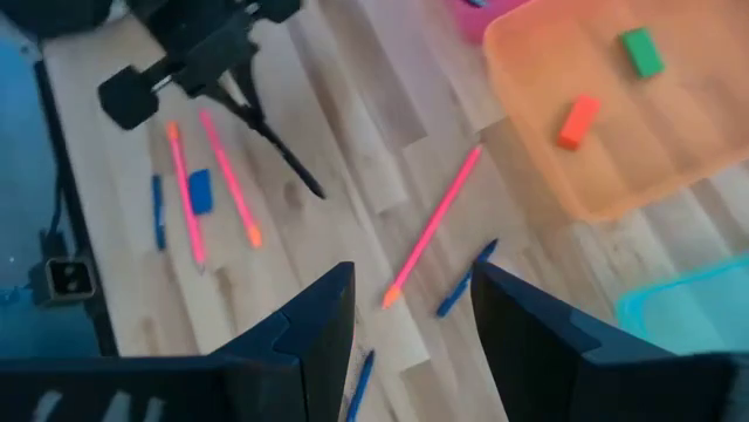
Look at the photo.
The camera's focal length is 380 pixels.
<question>If this photo were mirrored side-to-side, on which side of centre would the blue crayon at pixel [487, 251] be: left or right?
1. right
2. left</question>
<answer>2. left</answer>
<question>If the photo were rotated 90 degrees clockwise, which would be further right: the orange-red eraser at pixel [586, 106] or the blue crayon?
1. the blue crayon
2. the orange-red eraser</question>
<answer>2. the orange-red eraser</answer>
<question>Counting the green eraser at pixel [636, 39] and the blue crayon, how many lie further left in the image than the blue crayon: one or none?
1. none
2. one</question>
<answer>1. none</answer>
